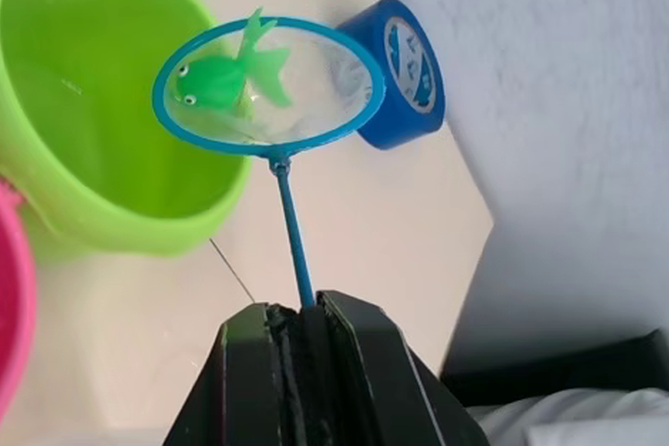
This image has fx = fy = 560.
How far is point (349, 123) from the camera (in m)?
0.197
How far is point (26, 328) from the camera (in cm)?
15.7
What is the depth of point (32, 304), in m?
0.160
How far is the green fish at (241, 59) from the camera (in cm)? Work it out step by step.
True span ≈ 3.9 cm
Edge pixels: (183, 64), (287, 56)
Apparent span = √((287 − 183)² + (64 − 56)²) = 104 px
Distance from the camera = focal length × true span ÷ apparent span = 560 × 3.9 ÷ 104 = 21.0 cm
